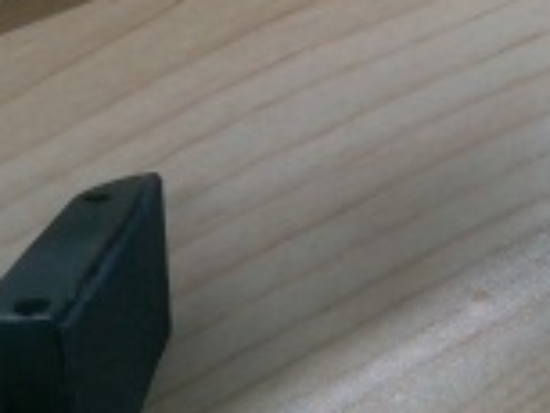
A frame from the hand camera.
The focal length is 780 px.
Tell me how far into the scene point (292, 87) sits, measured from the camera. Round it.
approx. 5 inches
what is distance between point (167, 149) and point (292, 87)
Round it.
approx. 1 inch
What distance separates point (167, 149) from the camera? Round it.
approx. 5 inches
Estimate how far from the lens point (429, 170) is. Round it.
approx. 5 inches
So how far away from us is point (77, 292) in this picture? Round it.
approx. 3 inches
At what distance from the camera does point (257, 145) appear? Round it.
approx. 5 inches
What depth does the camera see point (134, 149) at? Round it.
approx. 5 inches
